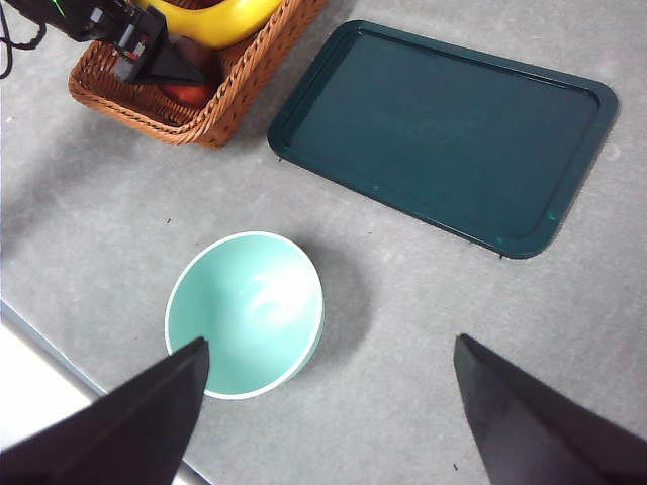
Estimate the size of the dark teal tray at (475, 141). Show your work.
True size ≈ 26.6 cm
Edge pixels: (311, 65), (581, 181)
Size in pixels = √((581 − 311)² + (181 − 65)²) = 294 px
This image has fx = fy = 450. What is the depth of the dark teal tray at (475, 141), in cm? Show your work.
Distance = focal length × true size ÷ size in pixels = 450 × 26.6 ÷ 294 = 40.7 cm
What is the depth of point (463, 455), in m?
0.302
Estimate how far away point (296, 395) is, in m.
0.346
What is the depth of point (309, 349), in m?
0.299
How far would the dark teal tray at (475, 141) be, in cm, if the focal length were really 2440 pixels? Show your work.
Distance = focal length × true size ÷ size in pixels = 2440 × 26.6 ÷ 294 = 220.8 cm
